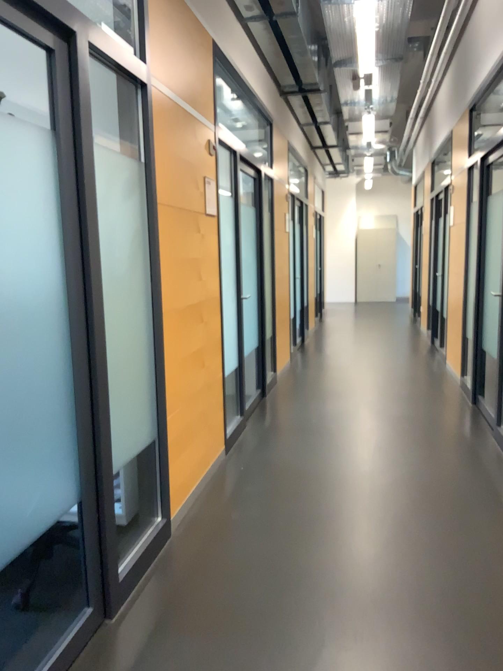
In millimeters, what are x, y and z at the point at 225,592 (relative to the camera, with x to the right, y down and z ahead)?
(-109, 1034, 2254)

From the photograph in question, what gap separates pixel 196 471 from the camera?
10.6 feet

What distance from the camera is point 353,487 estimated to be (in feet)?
10.5

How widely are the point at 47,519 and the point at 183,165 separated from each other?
1.86 meters

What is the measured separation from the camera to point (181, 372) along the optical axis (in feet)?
9.51

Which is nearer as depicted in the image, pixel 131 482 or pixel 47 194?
pixel 47 194

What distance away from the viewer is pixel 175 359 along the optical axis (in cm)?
282

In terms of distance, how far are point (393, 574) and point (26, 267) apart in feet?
6.12

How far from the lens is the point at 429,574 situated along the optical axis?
2348 millimetres

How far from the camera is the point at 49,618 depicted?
2107 mm

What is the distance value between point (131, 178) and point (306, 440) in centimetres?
232

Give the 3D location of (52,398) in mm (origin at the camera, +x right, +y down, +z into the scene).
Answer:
(-636, 206, 1791)

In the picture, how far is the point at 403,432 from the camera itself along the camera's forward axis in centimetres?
414

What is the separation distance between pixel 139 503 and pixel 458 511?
64.2 inches

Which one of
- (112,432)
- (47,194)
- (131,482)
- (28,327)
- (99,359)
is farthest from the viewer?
(131,482)

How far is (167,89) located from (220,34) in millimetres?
1082

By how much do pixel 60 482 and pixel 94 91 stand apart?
1.36 metres

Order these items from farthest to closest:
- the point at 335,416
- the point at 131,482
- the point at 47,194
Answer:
the point at 335,416, the point at 131,482, the point at 47,194

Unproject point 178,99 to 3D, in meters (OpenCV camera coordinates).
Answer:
(-0.37, -1.17, 2.82)

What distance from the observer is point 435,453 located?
12.2 ft

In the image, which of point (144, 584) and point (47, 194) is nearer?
point (47, 194)

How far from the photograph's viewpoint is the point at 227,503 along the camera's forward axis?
3.04 meters
